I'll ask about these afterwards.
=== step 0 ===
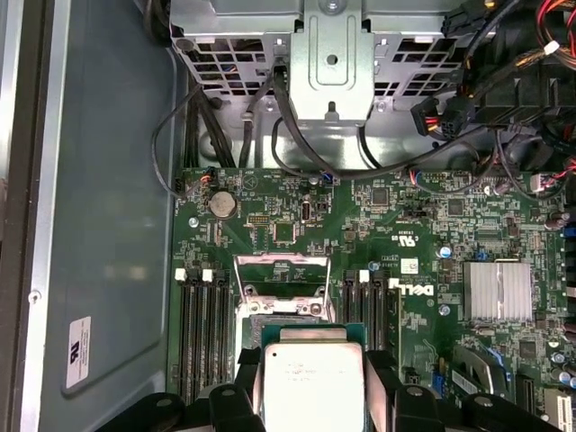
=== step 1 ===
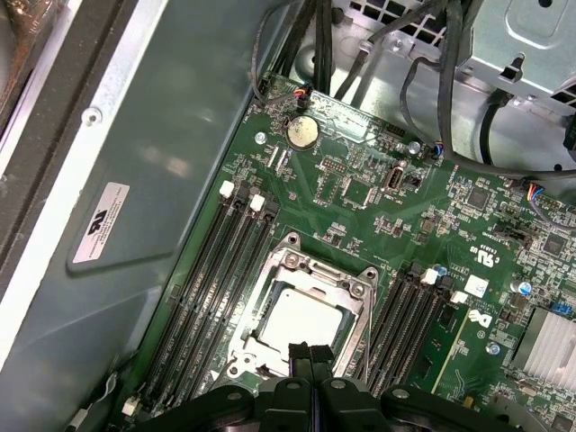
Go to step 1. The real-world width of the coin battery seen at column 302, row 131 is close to 2.1 cm.
